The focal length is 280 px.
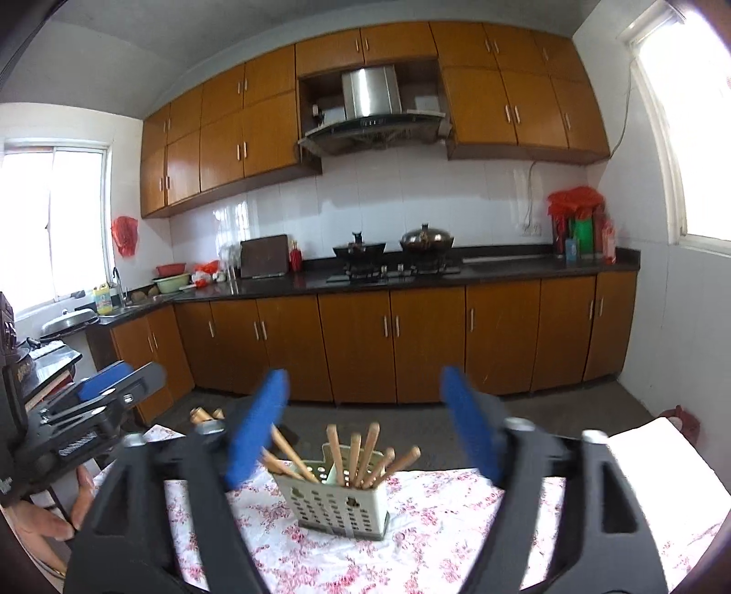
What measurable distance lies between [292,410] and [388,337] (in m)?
0.785

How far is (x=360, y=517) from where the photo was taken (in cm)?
26.9

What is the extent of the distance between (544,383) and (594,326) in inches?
17.67

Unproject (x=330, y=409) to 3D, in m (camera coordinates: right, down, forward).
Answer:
(-0.214, 0.688, 1.628)

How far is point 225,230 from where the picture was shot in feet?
6.942

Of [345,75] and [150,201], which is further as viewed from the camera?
[150,201]

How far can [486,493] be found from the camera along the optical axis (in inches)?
12.99

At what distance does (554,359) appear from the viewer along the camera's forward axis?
4.292ft

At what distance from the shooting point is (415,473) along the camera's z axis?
16.00 inches

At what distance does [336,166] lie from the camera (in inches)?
72.54

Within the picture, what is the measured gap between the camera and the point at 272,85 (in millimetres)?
1402

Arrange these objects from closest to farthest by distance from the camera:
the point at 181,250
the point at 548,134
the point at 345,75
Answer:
the point at 548,134
the point at 345,75
the point at 181,250

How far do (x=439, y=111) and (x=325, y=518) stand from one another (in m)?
2.153

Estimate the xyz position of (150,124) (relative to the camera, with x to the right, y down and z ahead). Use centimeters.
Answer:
(-191.2, -154.1, 160.5)

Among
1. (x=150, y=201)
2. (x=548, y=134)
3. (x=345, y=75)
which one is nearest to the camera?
(x=548, y=134)

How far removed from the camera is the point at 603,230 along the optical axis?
1.204 metres

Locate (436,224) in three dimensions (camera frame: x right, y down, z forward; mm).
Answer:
(481, -489, 1815)

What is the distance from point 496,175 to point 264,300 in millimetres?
1703

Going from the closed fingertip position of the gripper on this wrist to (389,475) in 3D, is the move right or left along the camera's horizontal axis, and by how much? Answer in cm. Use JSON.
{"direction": "right", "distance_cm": 2.0}

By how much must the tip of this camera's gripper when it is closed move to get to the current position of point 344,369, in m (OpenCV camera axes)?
(-0.114, 0.370, 1.409)

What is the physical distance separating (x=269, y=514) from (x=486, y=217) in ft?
6.336

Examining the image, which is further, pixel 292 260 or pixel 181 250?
pixel 181 250

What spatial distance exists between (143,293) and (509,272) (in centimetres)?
266.0

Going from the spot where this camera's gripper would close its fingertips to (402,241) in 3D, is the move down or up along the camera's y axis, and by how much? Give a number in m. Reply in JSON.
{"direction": "up", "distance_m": 0.349}

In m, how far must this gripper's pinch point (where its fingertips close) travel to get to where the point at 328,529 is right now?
0.338

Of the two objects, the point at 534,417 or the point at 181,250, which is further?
the point at 181,250

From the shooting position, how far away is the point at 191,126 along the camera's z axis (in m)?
1.557
